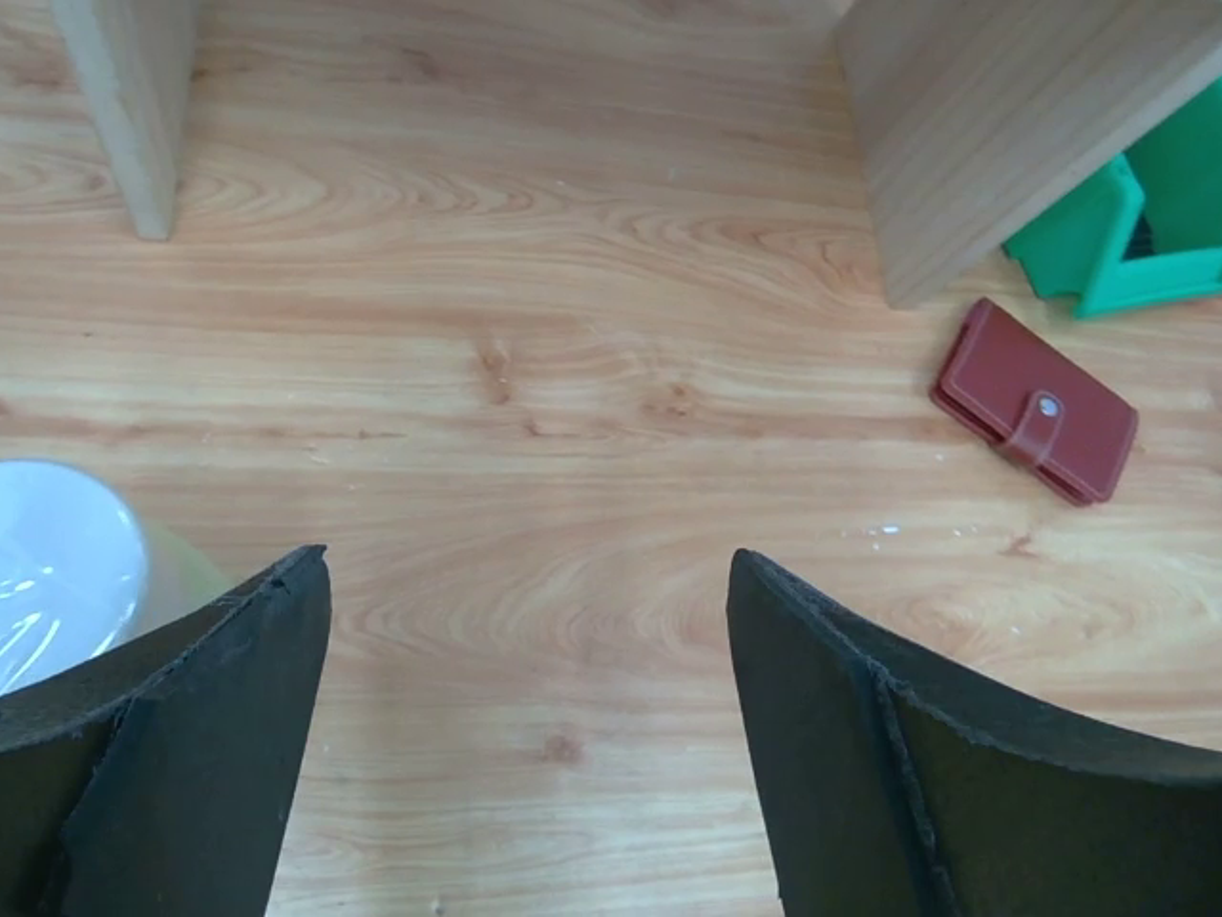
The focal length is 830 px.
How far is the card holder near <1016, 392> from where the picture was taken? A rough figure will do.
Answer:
429 mm
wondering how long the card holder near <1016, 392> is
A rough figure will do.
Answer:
109 mm
